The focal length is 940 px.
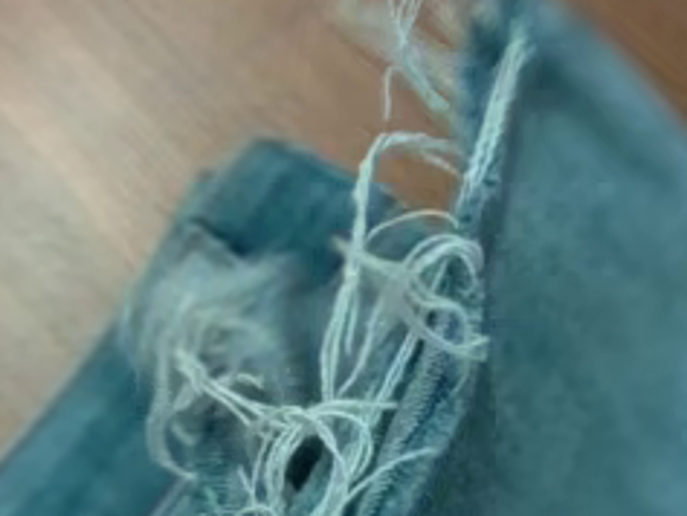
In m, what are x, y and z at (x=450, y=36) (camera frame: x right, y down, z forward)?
(0.032, -0.067, 0.293)

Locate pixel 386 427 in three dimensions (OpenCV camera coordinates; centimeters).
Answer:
(0.7, 2.7, 14.6)

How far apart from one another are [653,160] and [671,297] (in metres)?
0.044

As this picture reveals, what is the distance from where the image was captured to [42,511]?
0.658 feet

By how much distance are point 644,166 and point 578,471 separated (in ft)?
0.319

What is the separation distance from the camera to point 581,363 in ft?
0.816

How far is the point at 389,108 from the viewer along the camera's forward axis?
11.19 inches

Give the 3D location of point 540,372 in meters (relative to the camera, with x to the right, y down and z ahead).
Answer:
(0.051, 0.030, 0.245)

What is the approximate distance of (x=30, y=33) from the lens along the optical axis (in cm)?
28.2

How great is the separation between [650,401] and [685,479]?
22 millimetres

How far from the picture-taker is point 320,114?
11.10 inches

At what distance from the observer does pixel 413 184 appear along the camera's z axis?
273mm

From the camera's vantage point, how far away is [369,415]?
146mm

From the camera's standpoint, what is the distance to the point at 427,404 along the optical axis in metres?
0.153

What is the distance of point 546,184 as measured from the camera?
27.5cm

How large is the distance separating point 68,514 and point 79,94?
130 mm
